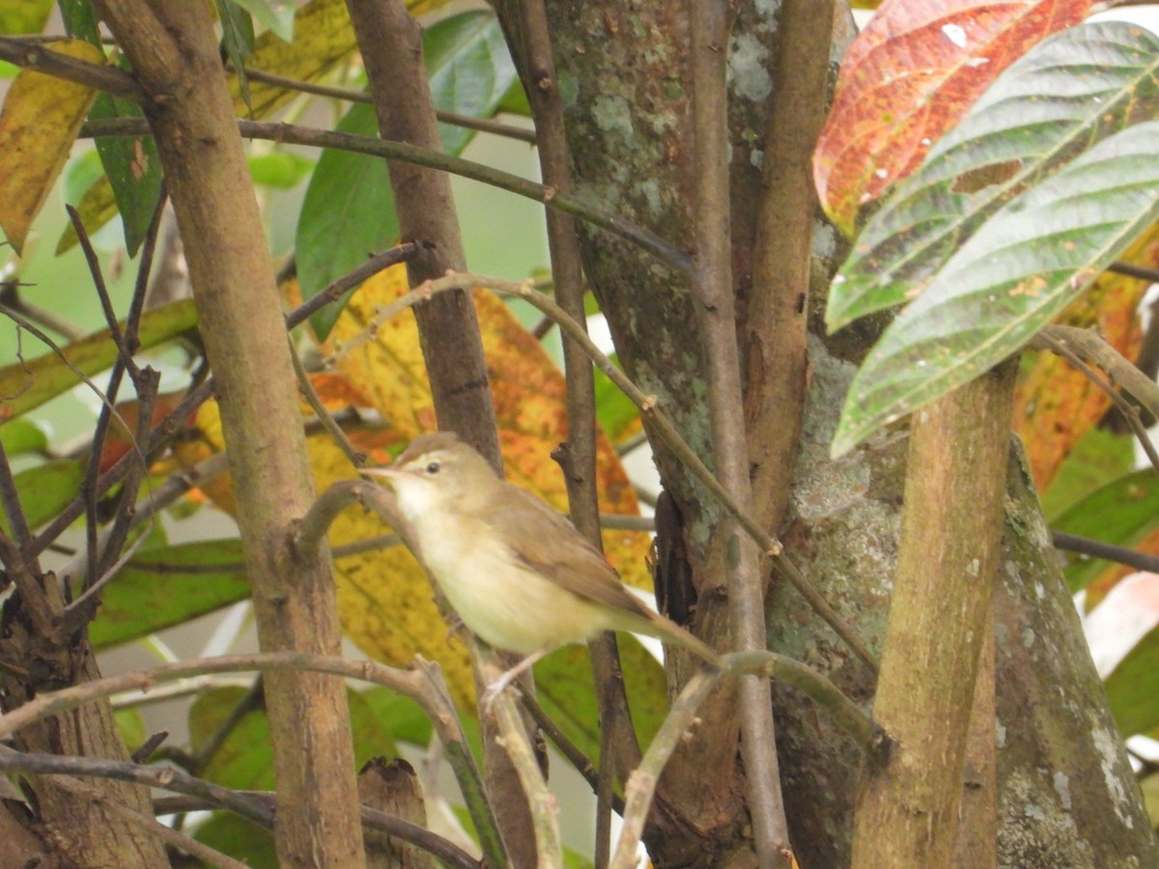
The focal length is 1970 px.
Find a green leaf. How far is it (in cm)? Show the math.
Pixel: (365, 180)
Opposite edges: (300, 284), (494, 19)
Size in the image = sqrt((494 - 300)^2 + (284 - 19)^2) = 328 px
Real size: about 13.3 cm
Distance from the camera = focal length * real size / size in the image = 1970 * 13.3 / 328 = 79.9 cm
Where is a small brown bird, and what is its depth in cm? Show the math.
Pixel: (511, 557)
Opposite edges: (393, 463), (713, 665)
Size in the image = sqrt((713 - 393)^2 + (665 - 463)^2) = 378 px
Real size: about 12.5 cm
Distance from the camera = focal length * real size / size in the image = 1970 * 12.5 / 378 = 65.1 cm
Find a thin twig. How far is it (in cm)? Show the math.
Pixel: (429, 160)
Opposite edges: (86, 123), (689, 257)
Size in the image = sqrt((689 - 86)^2 + (257 - 123)^2) = 618 px
Real size: about 18.5 cm
Distance from the camera = focal length * real size / size in the image = 1970 * 18.5 / 618 = 59.0 cm
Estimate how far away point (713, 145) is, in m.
0.604
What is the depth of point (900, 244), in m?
0.439
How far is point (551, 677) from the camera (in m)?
0.793
